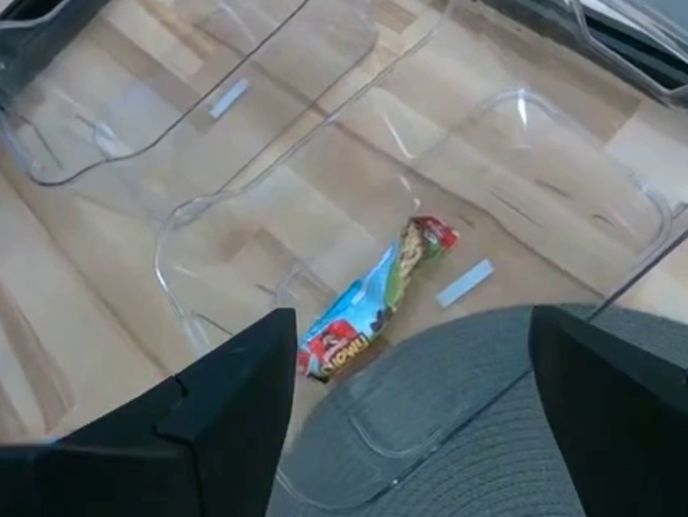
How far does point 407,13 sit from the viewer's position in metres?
0.40

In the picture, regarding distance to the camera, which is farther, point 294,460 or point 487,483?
point 294,460

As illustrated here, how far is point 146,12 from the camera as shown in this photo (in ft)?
1.61

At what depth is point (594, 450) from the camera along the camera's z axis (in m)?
0.08

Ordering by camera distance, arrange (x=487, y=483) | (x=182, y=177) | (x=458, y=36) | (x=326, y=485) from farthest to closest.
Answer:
(x=182, y=177) > (x=458, y=36) > (x=326, y=485) > (x=487, y=483)

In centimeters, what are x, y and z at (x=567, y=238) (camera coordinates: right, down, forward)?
(13.6, -1.2, 31.5)

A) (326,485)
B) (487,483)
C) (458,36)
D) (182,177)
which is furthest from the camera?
(182,177)

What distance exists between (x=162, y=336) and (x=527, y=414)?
0.815 ft

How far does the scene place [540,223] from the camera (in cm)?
32.3

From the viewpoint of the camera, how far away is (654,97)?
0.32 meters

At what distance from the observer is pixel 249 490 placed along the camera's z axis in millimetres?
78

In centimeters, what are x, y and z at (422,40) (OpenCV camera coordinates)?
(5.9, -16.3, 39.0)

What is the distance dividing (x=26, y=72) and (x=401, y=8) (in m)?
0.36

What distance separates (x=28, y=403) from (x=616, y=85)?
0.47 meters

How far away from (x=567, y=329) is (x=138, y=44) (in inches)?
19.49

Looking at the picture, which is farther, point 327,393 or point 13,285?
point 13,285

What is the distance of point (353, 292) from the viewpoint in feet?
1.08

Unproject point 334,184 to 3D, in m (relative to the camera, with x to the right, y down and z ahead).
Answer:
(-0.006, -0.053, 0.377)

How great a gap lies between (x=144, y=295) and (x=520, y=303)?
10.41 inches

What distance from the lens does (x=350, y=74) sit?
401 mm

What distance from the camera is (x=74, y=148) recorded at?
0.47 meters

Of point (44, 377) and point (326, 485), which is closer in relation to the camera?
point (326, 485)

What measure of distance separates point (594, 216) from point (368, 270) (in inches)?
5.66
